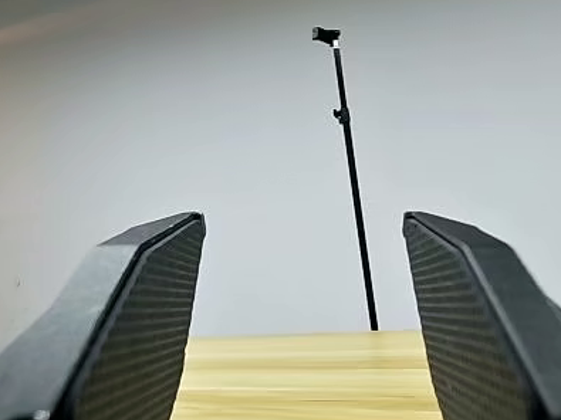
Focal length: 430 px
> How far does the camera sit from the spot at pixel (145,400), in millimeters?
The spot at pixel (145,400) sits about 74 millimeters away.
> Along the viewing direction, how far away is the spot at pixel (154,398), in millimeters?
Somewhere near 77 millimeters.
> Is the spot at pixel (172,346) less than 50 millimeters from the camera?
No.
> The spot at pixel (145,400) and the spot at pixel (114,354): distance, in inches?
It comes to 0.6 inches.
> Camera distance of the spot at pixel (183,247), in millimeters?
Looks like 89 millimeters.
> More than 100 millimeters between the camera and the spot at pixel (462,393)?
No.
